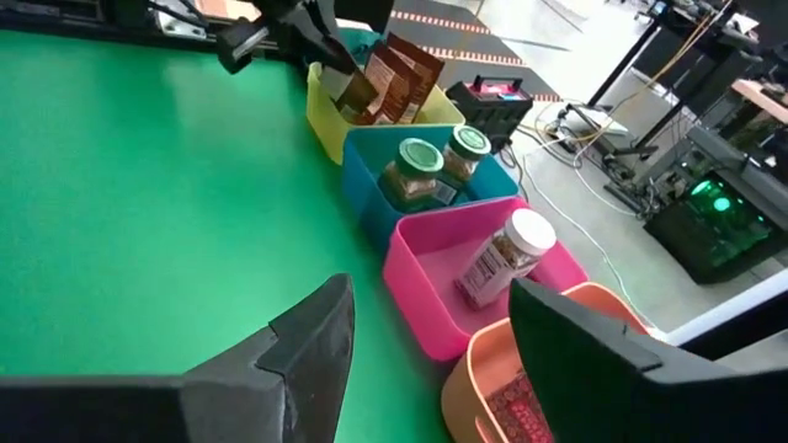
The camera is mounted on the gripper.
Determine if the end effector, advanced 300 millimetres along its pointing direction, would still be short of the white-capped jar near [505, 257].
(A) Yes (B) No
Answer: B
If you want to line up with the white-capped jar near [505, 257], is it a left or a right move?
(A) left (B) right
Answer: B
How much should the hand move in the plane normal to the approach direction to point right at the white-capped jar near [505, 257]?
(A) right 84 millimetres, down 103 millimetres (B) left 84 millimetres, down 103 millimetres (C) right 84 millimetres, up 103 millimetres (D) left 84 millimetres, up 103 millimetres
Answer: A
